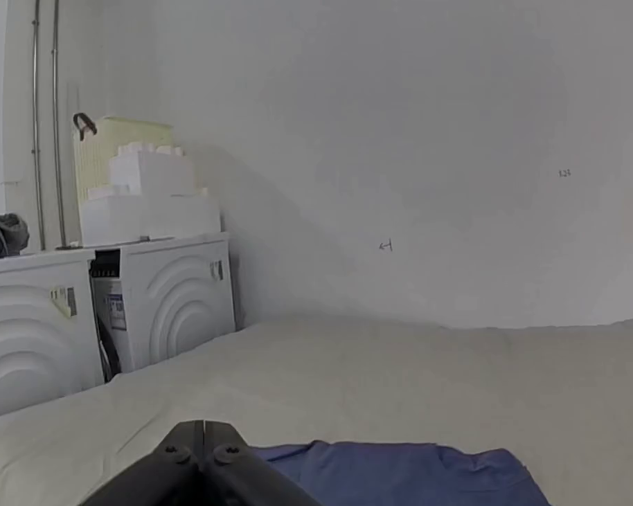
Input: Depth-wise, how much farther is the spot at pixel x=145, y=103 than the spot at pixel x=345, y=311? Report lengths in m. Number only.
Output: 0.31
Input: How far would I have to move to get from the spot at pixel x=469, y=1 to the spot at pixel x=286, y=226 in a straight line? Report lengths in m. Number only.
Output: 1.10
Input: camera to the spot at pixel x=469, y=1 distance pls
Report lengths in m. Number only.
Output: 1.17
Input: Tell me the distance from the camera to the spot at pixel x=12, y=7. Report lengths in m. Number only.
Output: 1.32
